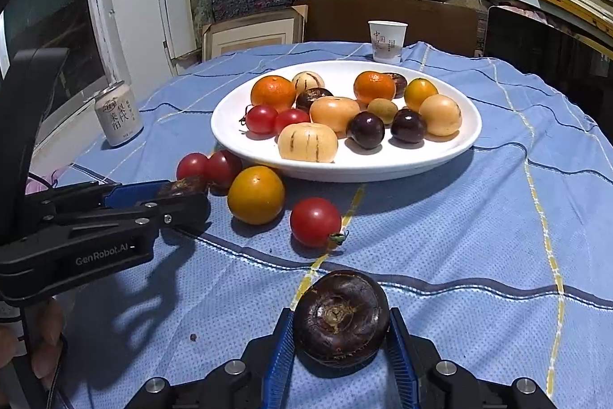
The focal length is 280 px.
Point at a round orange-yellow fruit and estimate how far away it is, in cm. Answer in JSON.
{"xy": [256, 194], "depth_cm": 15.7}
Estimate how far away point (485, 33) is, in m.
0.844
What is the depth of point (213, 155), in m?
0.193
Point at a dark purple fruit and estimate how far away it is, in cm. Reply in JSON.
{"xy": [408, 127], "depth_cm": 21.0}
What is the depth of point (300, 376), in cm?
11.7
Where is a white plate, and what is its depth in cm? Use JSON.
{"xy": [393, 162], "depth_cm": 15.9}
